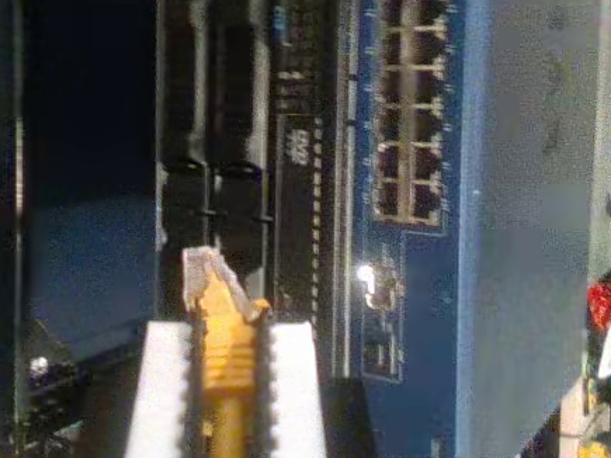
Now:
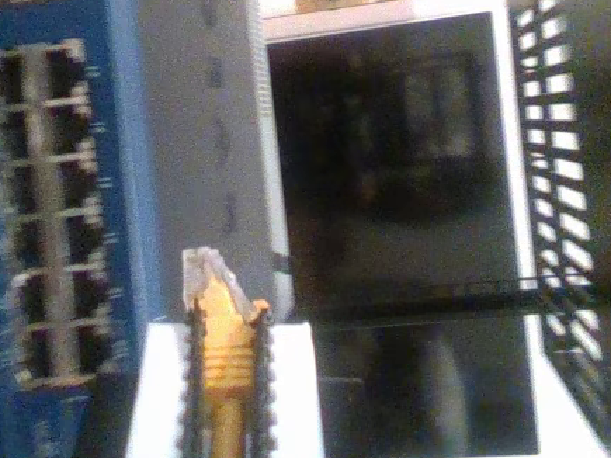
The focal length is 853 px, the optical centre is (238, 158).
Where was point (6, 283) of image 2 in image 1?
[372, 148]
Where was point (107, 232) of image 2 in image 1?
[445, 123]
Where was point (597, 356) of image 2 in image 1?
out of view
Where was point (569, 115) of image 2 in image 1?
out of view
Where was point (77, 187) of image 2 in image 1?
[429, 89]
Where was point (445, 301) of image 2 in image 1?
out of view
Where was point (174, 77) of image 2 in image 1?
[517, 18]
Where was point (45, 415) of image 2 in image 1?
[389, 239]
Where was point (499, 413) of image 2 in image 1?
out of view
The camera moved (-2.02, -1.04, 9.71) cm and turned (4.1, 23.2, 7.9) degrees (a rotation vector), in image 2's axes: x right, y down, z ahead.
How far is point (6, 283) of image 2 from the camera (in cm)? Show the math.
In image 1: (372, 148)
Lens distortion: small
With the camera's turn undone = (372, 148) rotated by (-4.1, -23.2, -7.9) degrees = (24, 216)
Shift in y = 216 - 283 = -67 px
Pixels from centre = 216 - 158 = 58 px
Depth = (focal length * move down - pixels from centre * move ahead) / shift = (853 * (-1.04) - 58 * 9.71) / (-67) = (-887.12 - 563.18) / (-67) = -1450.3 / (-67) = 21.6 cm
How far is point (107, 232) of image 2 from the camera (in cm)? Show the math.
In image 1: (445, 123)
Lens distortion: small
With the camera's turn undone = (445, 123) rotated by (-4.1, -23.2, -7.9) degrees = (93, 181)
Shift in y = 181 - 232 = -51 px
Pixels from centre = 181 - 158 = 23 px
Depth = (focal length * move down - pixels from centre * move ahead) / shift = (853 * (-1.04) - 23 * 9.71) / (-51) = (-887.12 - 223.33) / (-51) = -1110.45 / (-51) = 21.8 cm
